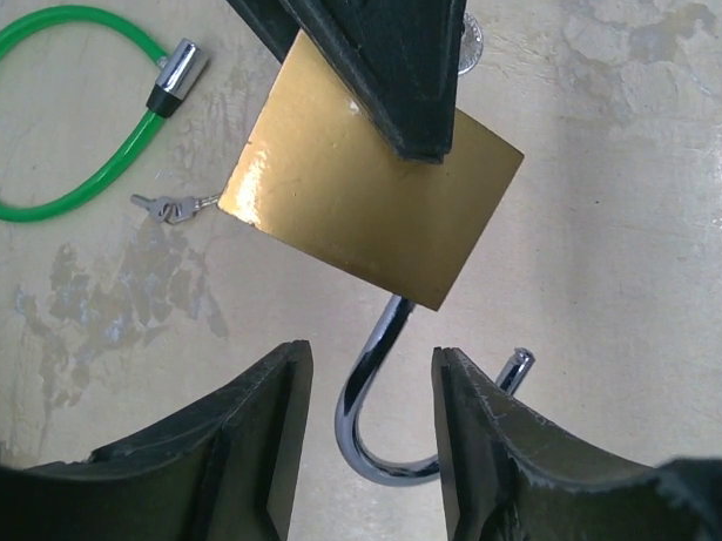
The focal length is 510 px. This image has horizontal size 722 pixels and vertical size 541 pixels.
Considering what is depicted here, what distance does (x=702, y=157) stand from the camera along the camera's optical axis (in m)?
0.269

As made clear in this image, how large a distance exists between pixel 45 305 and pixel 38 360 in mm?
43

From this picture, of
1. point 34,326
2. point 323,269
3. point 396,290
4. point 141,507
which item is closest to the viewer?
point 141,507

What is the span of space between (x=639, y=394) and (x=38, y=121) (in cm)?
50.5

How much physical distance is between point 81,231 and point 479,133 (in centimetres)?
38.0

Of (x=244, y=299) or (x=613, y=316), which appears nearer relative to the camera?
(x=613, y=316)

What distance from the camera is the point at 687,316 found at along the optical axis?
0.858ft

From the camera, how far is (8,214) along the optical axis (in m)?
0.433

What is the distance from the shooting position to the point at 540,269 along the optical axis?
11.46 inches

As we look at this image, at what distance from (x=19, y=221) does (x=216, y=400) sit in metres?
0.422

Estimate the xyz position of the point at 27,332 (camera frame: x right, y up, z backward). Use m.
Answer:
(-0.265, -0.050, -0.420)

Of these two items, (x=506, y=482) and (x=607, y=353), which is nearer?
(x=506, y=482)

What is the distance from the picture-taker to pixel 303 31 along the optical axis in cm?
11.6

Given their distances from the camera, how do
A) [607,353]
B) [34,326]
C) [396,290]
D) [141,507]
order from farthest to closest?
[34,326], [607,353], [396,290], [141,507]

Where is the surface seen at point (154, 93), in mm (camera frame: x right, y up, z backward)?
(-152, 131, -385)

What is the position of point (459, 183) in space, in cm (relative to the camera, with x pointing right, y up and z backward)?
(2.6, 2.3, -13.1)

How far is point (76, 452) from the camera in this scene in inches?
15.26

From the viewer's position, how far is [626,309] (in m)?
0.272

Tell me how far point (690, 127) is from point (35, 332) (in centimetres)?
48.5

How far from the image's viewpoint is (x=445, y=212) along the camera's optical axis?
133 millimetres

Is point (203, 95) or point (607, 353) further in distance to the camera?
point (203, 95)

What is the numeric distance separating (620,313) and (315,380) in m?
0.189

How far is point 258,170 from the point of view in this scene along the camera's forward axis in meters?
0.125
